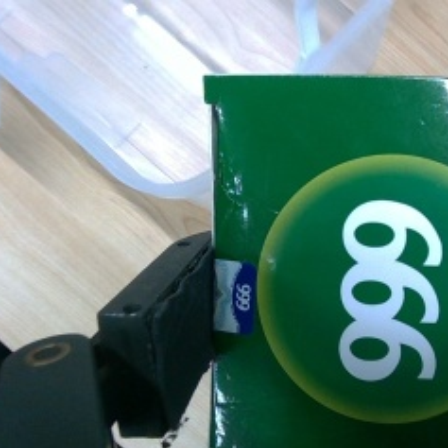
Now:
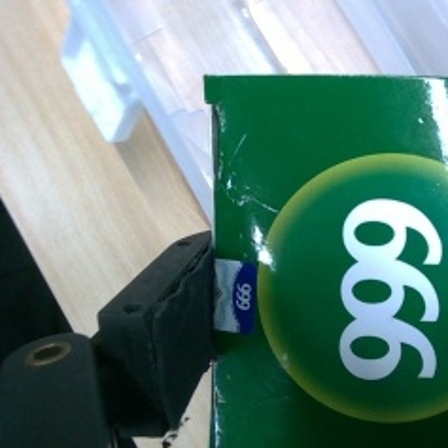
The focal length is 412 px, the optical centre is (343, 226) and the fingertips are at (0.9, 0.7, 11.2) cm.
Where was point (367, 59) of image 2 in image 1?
out of view
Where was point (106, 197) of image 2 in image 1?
[11, 207]
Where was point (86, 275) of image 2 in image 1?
[16, 296]
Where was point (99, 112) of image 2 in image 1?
out of view
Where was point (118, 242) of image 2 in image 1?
[39, 250]
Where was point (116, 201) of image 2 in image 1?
[23, 207]
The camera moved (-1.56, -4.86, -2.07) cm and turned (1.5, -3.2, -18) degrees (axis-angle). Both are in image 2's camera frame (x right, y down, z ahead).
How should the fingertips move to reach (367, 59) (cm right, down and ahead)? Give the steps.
Match in image 1: out of view, so can't triangulate
Estimated depth ≈ 32.1 cm
Right of the camera = (x − centre x) × depth ÷ focal length = (367 − 343) × 32.1 ÷ 412 = 1.9 cm
Down from the camera = (y − centre y) × depth ÷ focal length = (59 − 226) × 32.1 ÷ 412 = -13.0 cm
From the fingertips = (right, down, depth) − fingertips = (1.9, -13.0, 32.1) − (0.9, 0.7, 11.2) = (1.0, -13.7, 20.9) cm
Is that point where the fingertips would close? no
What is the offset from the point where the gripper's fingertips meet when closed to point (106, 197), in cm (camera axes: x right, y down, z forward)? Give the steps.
Match in image 1: (11, 207)
Lens distortion: small
Without the rotation = (11, 207) rotated by (-1.5, 3.2, 18) degrees = (67, 125)
Parallax in y = 125 − 197 = -72 px
Pixels from centre = 125 − 226 = -101 px
Depth = (focal length × move down − pixels from centre × move ahead) ÷ parallax = (412 × (-4.86) − (-101) × (-2.07)) ÷ (-72) = (-2002.32 − 209.07) ÷ (-72) = -2211.39 ÷ (-72) = 30.7 cm
Right of the camera = (x − centre x) × depth ÷ focal length = (106 − 343) × 30.7 ÷ 412 = -17.7 cm
Down from the camera = (y − centre y) × depth ÷ focal length = (197 − 226) × 30.7 ÷ 412 = -2.2 cm
From the fingertips = (right, down, depth) − fingertips = (-17.7, -2.2, 30.7) − (0.9, 0.7, 11.2) = (-18.6, -2.9, 19.5) cm
Is that point where the fingertips would close? no
